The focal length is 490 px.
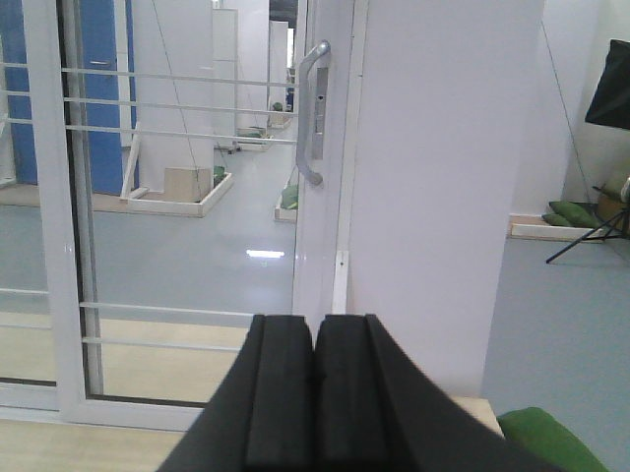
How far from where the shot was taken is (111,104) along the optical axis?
1245 millimetres

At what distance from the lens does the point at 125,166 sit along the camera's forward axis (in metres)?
1.296

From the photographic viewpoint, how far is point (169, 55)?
1.220 metres

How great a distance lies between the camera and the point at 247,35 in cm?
119.7

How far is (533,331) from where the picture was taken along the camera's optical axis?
2319mm

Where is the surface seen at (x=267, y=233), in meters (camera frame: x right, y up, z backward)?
(-0.129, -0.035, -1.314)

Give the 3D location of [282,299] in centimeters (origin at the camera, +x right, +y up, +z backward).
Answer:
(-9.1, -21.8, -134.7)

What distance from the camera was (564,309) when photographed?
2561 mm

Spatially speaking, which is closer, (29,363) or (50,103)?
(50,103)

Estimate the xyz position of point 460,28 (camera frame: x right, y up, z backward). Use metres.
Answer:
(0.336, 0.448, -1.143)

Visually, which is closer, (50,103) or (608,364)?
(50,103)

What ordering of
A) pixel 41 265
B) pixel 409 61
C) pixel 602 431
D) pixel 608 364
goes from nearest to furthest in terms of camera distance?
pixel 409 61 < pixel 41 265 < pixel 602 431 < pixel 608 364

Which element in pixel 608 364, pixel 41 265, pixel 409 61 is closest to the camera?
pixel 409 61

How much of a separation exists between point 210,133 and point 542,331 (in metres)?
1.873

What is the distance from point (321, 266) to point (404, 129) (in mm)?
411

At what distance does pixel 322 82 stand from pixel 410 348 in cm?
72.5

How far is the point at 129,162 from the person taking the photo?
4.219 feet

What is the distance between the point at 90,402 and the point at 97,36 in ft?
3.379

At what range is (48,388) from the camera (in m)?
1.475

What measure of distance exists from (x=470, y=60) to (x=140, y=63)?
0.804m

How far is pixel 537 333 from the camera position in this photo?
2.302 metres

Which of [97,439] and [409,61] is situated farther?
[97,439]

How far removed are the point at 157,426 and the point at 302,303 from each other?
1.957ft
